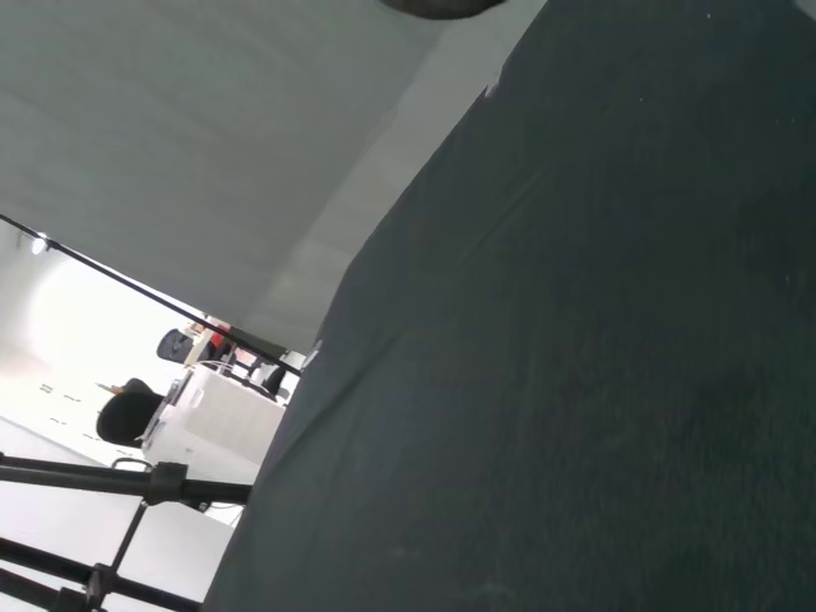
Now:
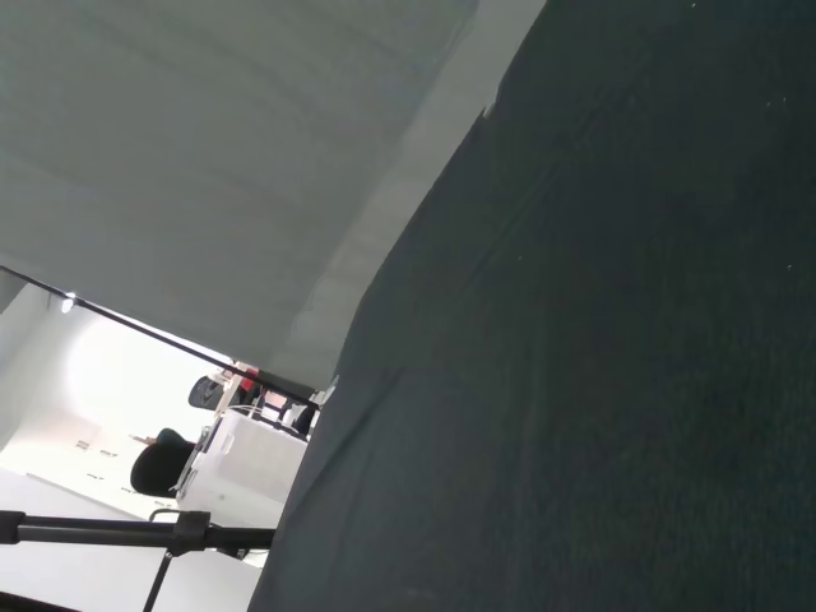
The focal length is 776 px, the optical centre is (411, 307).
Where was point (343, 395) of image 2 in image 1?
[327, 361]
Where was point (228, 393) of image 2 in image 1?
[198, 347]
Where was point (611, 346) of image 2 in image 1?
[610, 336]
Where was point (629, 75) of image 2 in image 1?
[640, 75]
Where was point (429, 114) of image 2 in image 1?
[424, 84]
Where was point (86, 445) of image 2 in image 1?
[49, 389]
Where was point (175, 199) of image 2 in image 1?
[160, 149]
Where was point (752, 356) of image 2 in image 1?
[747, 358]
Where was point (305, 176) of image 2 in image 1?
[294, 137]
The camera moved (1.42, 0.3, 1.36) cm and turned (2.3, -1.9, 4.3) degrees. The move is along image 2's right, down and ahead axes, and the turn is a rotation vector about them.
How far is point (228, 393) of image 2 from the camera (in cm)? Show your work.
In image 1: (198, 347)
Lens distortion: small
With the camera's turn undone = (198, 347) rotated by (-2.3, 1.9, -4.3) degrees = (229, 393)
Shift in x = 229 - 228 = 1 px, too small to triangulate
Depth by eye ≈ 664.5 cm
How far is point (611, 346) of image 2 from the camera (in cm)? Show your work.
In image 1: (610, 336)
Lens distortion: small
With the camera's turn undone = (610, 336) rotated by (-2.3, 1.9, -4.3) degrees = (641, 351)
Shift in x = 641 - 611 = 30 px
Pixels from centre = 641 - 411 = 230 px
Depth = (focal length * move right - pixels from centre * move ahead) / shift = (776 * 1.42 - 230 * 1.36) / 30 = (1101.92 - 312.8) / 30 = 789.12 / 30 = 26.3 cm
